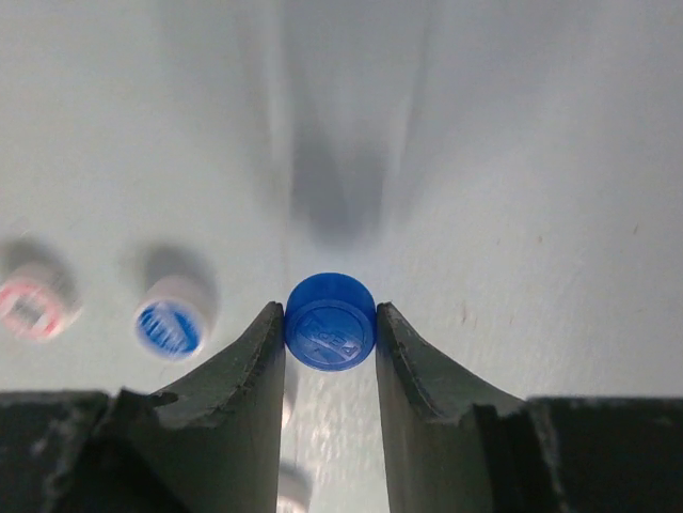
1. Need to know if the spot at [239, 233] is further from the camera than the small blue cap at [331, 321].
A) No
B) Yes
B)
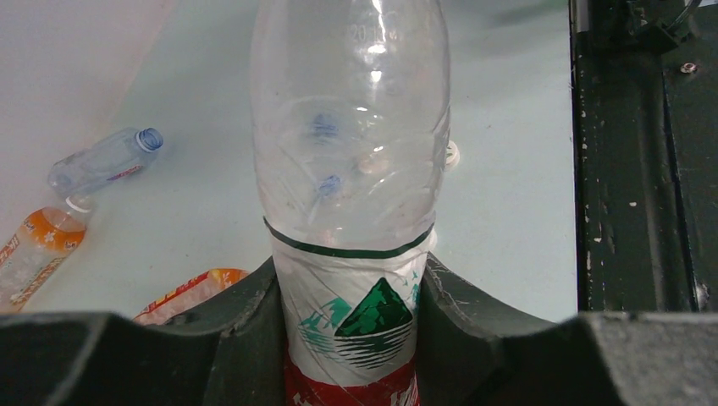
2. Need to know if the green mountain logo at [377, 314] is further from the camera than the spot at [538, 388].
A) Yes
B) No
A)
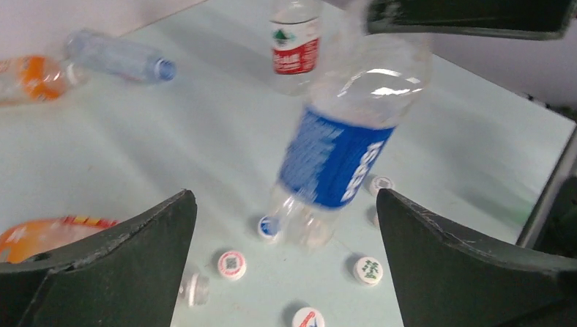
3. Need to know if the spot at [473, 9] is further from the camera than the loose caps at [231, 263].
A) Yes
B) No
B)
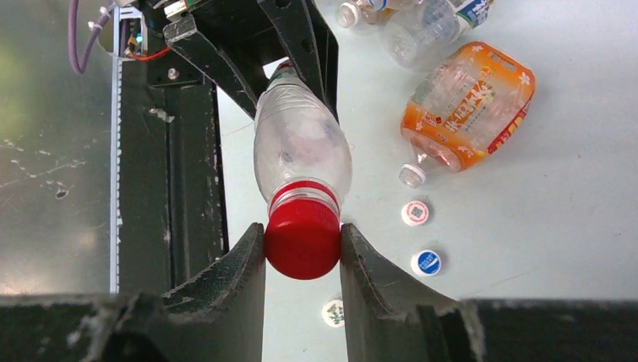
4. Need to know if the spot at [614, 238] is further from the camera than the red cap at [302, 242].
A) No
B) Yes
B)
